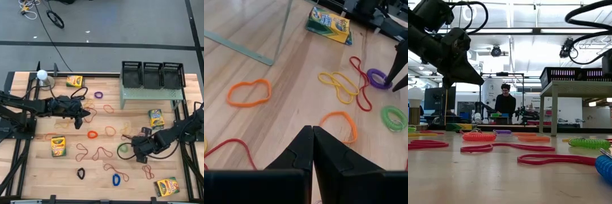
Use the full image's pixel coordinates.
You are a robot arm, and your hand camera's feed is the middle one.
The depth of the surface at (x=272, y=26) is 38.9 centimetres.
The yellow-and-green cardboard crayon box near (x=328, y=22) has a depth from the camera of 43.3 centimetres.
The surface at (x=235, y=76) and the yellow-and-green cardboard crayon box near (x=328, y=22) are 26.8 centimetres apart.
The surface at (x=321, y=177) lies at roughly 8.4 centimetres from the camera.
